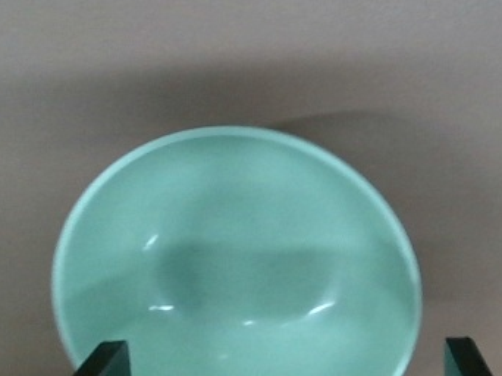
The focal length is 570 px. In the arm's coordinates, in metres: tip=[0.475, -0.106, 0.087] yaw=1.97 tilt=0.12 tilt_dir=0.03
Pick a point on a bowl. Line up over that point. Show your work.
Bowl: at (238, 288)
Spot straight below the gripper: (307, 237)
Error right in the picture: about -0.031 m
Error up in the picture: about -0.025 m
Picture right, in the arm's axes = (cos(yaw), sin(yaw)) = (cos(1.97), sin(1.97)) = (-0.389, 0.921)
Picture up, in the arm's axes = (-sin(yaw), cos(yaw)) = (-0.921, -0.389)
Move = error right * picture right + error up * picture up = -0.031 * (-0.389, 0.921) + (-0.025) * (-0.921, -0.389) = (0.035, -0.019) m
Goal = tip + move = (0.475, -0.106) + (0.035, -0.019) = (0.510, -0.125) m
Distance to move = sqrt(0.035^2 + (-0.019)^2) = 0.040 m
Lined up before moving (within 0.02 m)? 0.040 >= 0.02, so no
